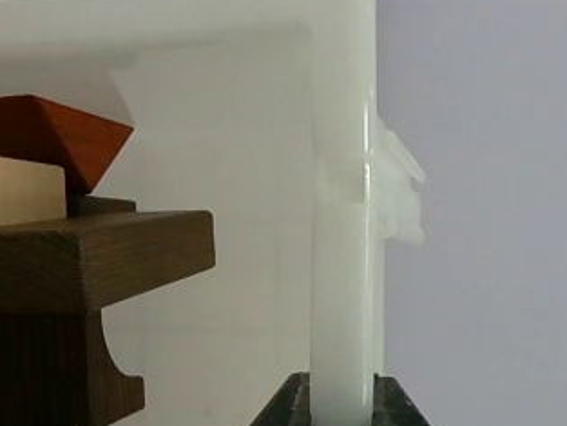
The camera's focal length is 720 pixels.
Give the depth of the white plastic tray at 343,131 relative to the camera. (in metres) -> Roughly 0.116 m.
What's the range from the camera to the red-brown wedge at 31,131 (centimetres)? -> Estimated at 16.1 cm.
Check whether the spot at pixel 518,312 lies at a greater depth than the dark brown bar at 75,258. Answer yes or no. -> yes
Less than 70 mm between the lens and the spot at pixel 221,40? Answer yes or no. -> no
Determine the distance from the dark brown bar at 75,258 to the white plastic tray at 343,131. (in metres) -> It comes to 0.056 m.
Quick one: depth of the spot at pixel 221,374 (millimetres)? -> 183 mm, roughly.
